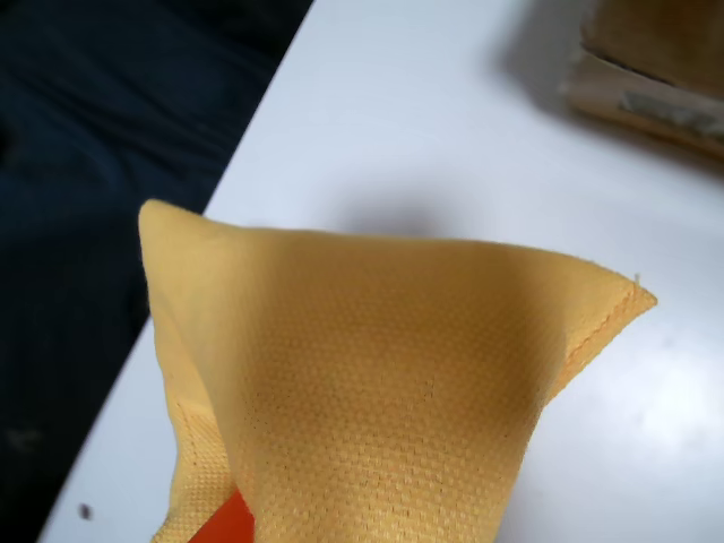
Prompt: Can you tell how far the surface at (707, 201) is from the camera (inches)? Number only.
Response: 5.2

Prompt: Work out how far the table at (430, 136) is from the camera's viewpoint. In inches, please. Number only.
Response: 6.6

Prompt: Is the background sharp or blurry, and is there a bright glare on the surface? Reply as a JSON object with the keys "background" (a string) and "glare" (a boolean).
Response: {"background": "blurry", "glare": true}

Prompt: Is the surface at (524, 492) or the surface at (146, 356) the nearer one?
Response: surface at (524, 492)

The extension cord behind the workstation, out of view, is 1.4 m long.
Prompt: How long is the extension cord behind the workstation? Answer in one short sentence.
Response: The extension cord is 1.4 m long.

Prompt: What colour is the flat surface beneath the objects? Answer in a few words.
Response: A plain white surface

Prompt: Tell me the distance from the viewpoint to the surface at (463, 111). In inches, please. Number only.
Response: 6.4

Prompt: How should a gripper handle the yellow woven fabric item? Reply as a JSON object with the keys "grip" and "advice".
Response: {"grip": "gentle pinch", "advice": "Pinch a fold of the fabric and lift slowly, since it is soft and can change shape."}

